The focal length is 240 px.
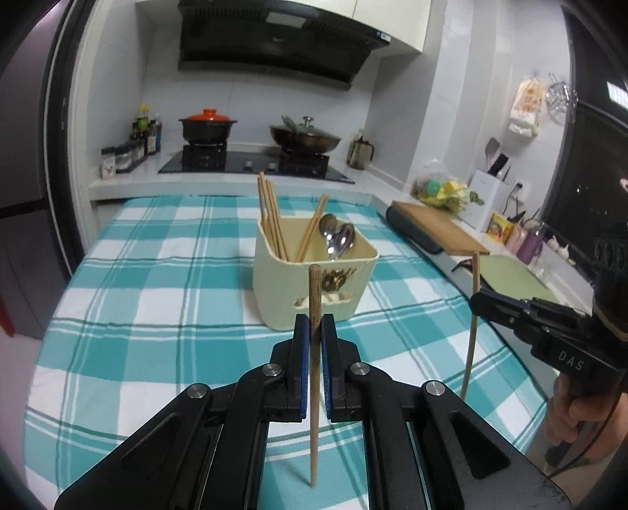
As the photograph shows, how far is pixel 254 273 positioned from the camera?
14.93 inches

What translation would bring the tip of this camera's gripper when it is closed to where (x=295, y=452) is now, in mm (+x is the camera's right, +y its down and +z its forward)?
(-17, 171, 67)

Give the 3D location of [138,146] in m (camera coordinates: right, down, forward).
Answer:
(-0.695, -0.454, 0.706)

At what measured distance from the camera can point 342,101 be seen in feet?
3.715

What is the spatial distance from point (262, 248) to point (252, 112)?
1058mm

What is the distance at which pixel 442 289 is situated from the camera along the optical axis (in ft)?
1.701

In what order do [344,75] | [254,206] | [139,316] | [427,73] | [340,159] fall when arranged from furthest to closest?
[340,159] > [344,75] > [427,73] > [254,206] > [139,316]

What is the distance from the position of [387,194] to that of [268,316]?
75.7 centimetres

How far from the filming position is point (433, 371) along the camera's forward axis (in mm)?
319

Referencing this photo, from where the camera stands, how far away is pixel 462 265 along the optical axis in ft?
1.669

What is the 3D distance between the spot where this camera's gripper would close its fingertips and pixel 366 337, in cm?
26.3

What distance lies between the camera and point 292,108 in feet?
3.570

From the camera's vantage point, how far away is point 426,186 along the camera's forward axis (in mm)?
923

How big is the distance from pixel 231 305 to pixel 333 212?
504 millimetres

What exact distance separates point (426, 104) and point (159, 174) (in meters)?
1.072

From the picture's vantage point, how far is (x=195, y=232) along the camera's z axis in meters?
0.508

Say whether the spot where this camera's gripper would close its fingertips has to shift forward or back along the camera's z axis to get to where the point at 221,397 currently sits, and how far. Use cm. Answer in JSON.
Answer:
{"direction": "back", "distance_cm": 6.2}

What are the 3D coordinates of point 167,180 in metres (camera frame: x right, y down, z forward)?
(-0.438, -0.241, 0.615)

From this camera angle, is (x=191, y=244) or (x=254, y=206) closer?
(x=191, y=244)

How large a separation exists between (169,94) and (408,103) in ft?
3.793

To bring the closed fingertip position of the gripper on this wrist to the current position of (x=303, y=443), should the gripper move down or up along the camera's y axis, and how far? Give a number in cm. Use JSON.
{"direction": "down", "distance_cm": 16.5}

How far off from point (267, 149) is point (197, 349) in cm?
112.2

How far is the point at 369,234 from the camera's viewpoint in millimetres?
677

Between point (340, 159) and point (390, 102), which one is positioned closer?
point (390, 102)

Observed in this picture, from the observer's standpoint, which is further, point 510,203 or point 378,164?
point 378,164

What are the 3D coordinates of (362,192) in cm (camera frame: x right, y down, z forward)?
(18.3, -24.5, 85.1)

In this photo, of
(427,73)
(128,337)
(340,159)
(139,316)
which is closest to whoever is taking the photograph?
(128,337)
